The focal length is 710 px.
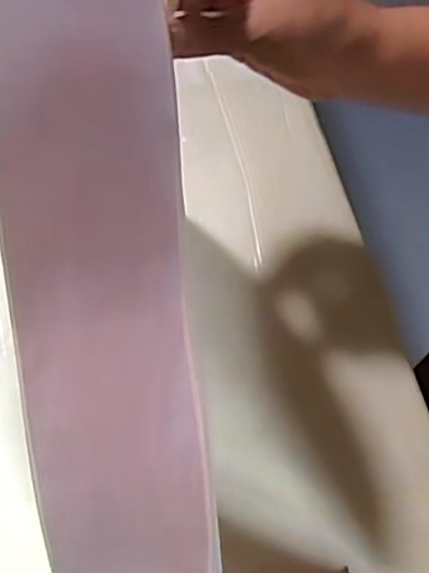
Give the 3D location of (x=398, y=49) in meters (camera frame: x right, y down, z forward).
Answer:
(0.088, -0.113, 0.357)

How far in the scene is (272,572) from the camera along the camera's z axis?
38.7cm

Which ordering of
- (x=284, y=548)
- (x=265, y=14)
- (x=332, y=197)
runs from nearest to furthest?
(x=265, y=14), (x=284, y=548), (x=332, y=197)

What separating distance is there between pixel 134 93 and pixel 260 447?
0.231 m

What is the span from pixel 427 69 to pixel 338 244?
143mm

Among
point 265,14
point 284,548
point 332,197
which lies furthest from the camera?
point 332,197

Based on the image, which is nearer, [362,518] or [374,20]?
[374,20]

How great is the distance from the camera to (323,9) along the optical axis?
345mm

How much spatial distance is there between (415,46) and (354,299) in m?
0.163

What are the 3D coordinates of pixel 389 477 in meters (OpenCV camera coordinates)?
(0.104, 0.113, 0.417)

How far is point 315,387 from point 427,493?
0.089 m

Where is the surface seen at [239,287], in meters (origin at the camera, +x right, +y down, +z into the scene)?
(0.016, 0.001, 0.463)

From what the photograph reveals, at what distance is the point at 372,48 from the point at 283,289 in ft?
0.534

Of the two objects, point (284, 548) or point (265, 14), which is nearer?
point (265, 14)

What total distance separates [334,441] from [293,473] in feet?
0.110

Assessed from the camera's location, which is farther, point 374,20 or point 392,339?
point 392,339

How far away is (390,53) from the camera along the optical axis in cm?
35.7

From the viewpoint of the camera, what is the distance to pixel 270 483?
1.347 ft

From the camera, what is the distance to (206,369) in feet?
1.442

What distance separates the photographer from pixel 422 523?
1.323 ft

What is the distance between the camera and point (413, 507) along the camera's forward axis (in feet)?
1.339

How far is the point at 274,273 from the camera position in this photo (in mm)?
469

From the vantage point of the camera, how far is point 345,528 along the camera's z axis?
40.2 centimetres
